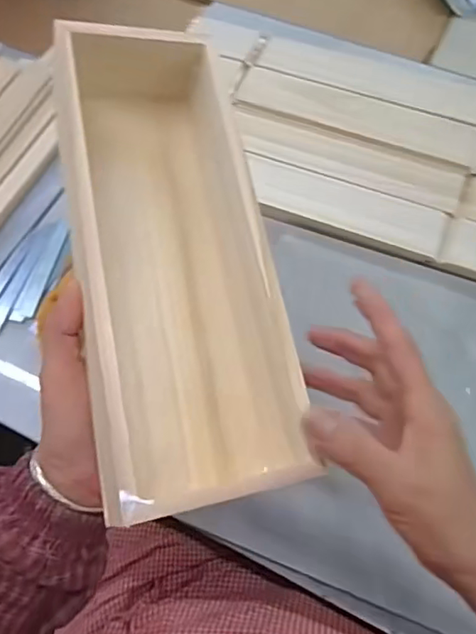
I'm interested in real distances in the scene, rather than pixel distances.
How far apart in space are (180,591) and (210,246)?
1.010 ft

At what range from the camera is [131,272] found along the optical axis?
337 millimetres

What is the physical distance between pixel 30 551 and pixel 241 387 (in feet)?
0.469

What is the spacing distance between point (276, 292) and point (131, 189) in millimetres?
129

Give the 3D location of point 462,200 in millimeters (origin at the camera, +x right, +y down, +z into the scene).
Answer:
(233, -122, 559)

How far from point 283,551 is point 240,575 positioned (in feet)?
0.179

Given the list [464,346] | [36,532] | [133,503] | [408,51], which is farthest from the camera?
[408,51]

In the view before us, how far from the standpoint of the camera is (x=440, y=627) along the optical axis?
41.6 cm

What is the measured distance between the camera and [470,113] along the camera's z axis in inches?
23.24

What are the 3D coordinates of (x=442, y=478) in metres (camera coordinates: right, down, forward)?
(0.095, 0.075, 0.260)

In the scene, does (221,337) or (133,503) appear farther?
(221,337)

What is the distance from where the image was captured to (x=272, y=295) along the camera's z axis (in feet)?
0.983

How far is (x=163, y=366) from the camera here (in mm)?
327

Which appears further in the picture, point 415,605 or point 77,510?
point 415,605

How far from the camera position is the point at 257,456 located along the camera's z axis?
12.76 inches

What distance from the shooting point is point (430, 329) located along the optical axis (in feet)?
1.662

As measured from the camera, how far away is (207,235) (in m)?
0.360

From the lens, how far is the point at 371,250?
21.50 inches

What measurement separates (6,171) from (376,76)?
43.5 centimetres

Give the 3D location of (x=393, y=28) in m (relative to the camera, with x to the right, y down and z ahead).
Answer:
(0.204, -0.379, 0.691)

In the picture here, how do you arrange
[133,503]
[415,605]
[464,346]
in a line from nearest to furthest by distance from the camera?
1. [133,503]
2. [415,605]
3. [464,346]

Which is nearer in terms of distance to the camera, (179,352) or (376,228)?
(179,352)

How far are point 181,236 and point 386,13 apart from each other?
21.26 inches
